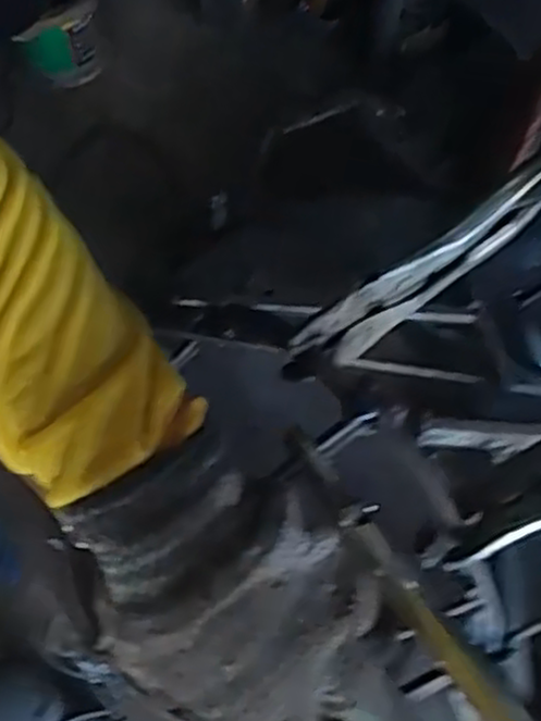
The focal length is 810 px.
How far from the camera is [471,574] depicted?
0.404 meters

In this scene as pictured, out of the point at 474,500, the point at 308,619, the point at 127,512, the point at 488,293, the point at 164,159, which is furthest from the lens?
the point at 164,159

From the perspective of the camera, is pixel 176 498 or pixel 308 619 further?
pixel 308 619

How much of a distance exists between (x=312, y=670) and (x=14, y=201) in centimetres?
23.0

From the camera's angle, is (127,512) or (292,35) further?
(292,35)

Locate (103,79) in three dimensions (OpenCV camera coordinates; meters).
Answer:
(-0.324, -0.541, 1.541)

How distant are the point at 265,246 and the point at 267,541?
0.933ft

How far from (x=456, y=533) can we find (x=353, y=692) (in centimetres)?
8.9

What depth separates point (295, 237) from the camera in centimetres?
57.1

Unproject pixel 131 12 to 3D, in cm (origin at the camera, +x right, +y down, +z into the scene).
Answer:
(-27.5, -67.7, 156.7)

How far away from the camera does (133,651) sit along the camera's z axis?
0.318m

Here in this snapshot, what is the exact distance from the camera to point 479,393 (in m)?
0.545

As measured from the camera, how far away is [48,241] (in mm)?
311

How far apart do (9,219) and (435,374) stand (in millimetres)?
317

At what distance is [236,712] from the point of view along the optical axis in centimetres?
33.0

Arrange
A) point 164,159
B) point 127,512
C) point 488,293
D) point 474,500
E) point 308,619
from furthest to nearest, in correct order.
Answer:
point 164,159
point 488,293
point 474,500
point 308,619
point 127,512

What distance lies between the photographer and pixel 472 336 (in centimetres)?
56.6

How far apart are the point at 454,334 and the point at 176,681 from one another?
32.6cm

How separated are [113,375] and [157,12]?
1454mm

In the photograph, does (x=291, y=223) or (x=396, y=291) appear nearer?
(x=396, y=291)

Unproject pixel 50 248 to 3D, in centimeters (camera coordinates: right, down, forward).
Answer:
(-8.7, -4.4, 31.1)

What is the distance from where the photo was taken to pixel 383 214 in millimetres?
588

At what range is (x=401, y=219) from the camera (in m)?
0.581
